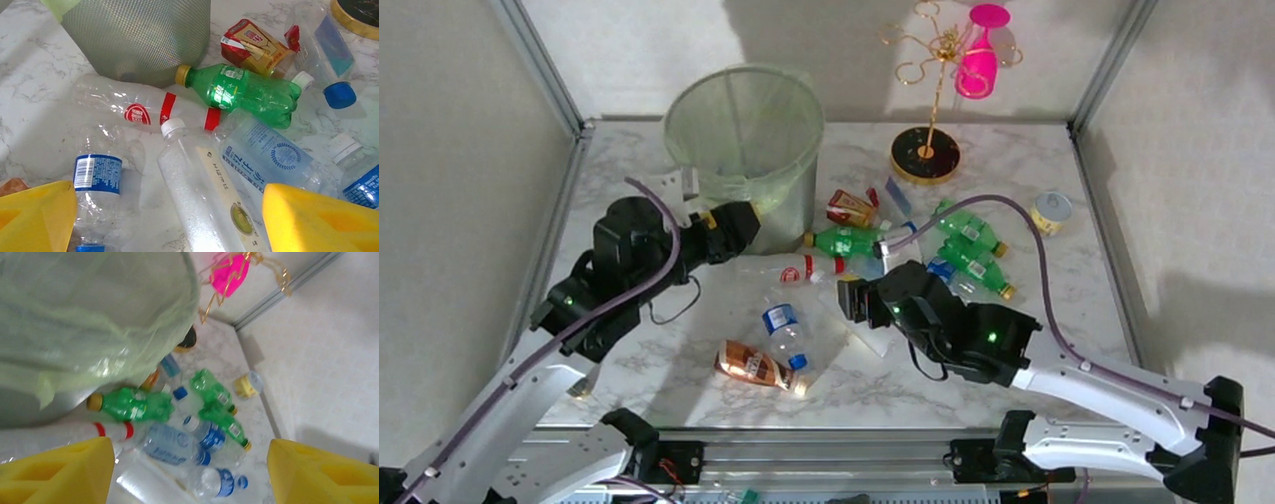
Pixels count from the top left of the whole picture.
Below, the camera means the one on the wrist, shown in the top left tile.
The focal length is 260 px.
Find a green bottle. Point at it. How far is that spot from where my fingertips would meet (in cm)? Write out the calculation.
Where the fingertips would meet: at (169, 196), depth: about 9.3 cm
Green bottle: at (247, 91), depth: about 31.4 cm
Ahead = object depth - fingertip depth = 31.4 - 9.3 = 22.1 cm
Right of the fingertips: about 9.6 cm
Down from the fingertips: about -4.2 cm
Total distance = sqrt(ahead^2 + right^2 + down^2) = sqrt(22.1^2 + 9.6^2 + (-4.2)^2) = 24.5 cm
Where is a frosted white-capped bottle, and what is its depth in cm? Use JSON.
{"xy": [207, 193], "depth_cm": 25.2}
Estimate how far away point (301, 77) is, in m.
0.326
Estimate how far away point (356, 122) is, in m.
0.324
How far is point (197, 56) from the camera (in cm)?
39.6
